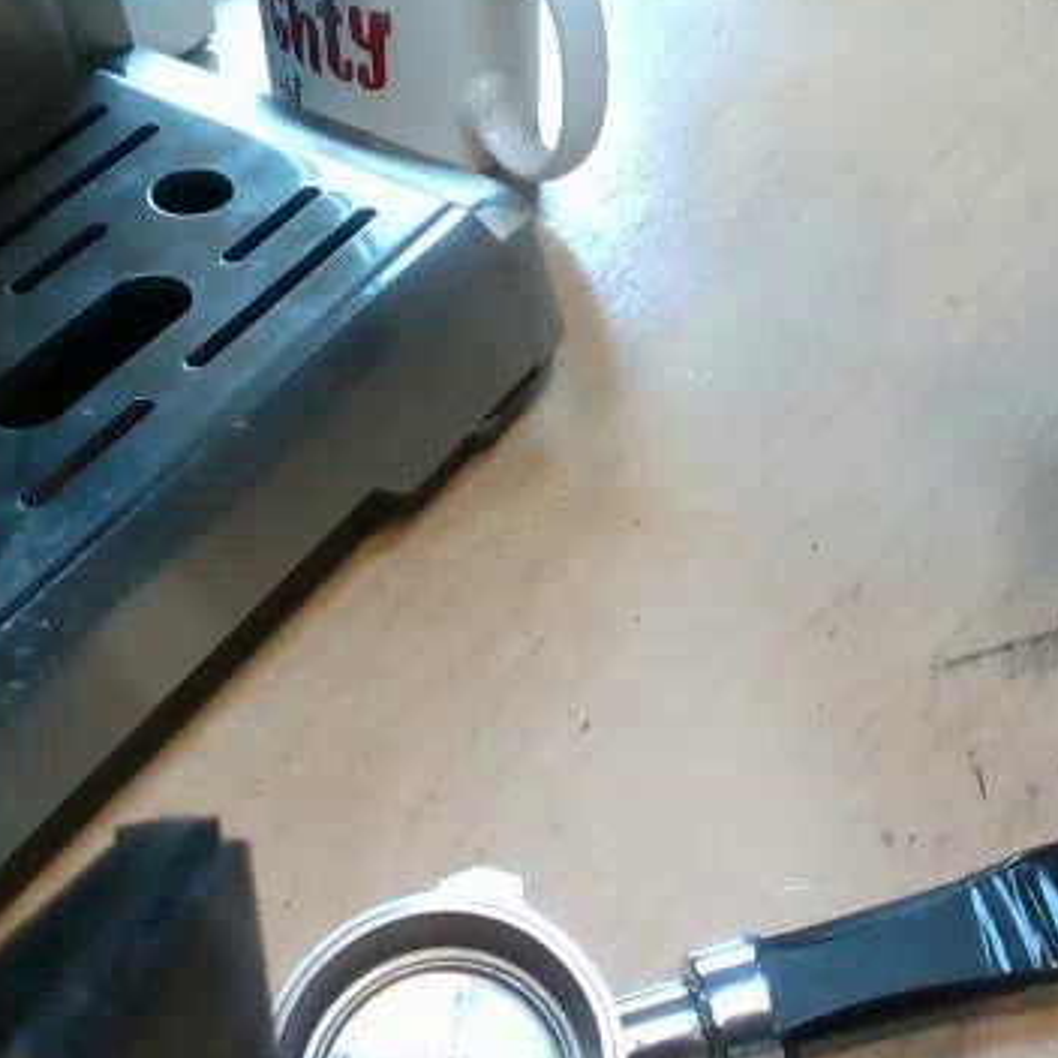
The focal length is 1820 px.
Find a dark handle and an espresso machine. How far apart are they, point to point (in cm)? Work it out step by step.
Dark handle: pixel (1038, 921), depth ≈ 33.6 cm
Espresso machine: pixel (61, 344), depth ≈ 39.0 cm
Difference across the image ≈ 22.7 cm
Depth difference = 39.0 - 33.6 = 5.4 cm
Total distance = √(difference across the image² + depth difference²) = √(22.7² + 5.4²) = 23.3 cm
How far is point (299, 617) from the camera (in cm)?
41.1
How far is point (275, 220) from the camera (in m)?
0.423
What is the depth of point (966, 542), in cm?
43.8
